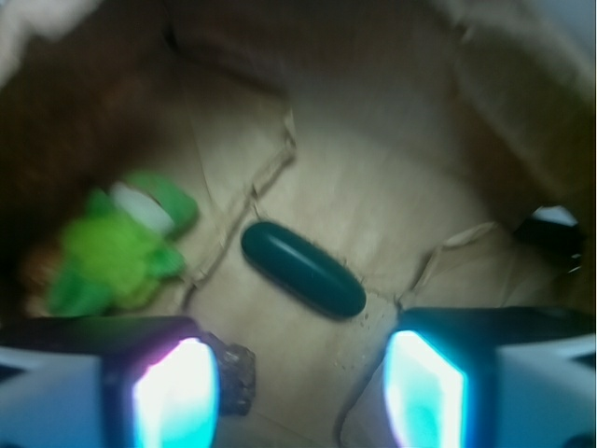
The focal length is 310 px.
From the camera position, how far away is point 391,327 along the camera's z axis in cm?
16.5

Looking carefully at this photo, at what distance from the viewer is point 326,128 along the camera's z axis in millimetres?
181

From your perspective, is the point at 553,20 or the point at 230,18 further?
the point at 230,18

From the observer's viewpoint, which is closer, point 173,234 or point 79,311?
point 79,311

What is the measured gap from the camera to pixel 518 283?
0.539 ft

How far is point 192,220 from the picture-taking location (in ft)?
0.537

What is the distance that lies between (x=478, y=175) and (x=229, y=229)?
14.6 centimetres

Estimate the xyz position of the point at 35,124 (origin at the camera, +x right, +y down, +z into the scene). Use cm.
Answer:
(-11.7, -4.9, 13.5)

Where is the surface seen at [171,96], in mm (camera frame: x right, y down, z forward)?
(-65, -77, 176)

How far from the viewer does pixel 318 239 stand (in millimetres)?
171

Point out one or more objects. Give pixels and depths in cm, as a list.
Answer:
- lime-green plush toy (117, 245): 12.6 cm
- rock (238, 376): 14.5 cm
- dark green capsule (303, 267): 14.9 cm

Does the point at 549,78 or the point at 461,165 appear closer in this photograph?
the point at 549,78

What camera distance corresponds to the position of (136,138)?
0.170m

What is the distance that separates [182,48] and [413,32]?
12.6cm

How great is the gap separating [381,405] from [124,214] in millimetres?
156

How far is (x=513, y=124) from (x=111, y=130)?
0.204 m

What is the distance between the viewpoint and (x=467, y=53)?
12.3cm

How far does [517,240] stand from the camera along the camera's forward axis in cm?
17.0
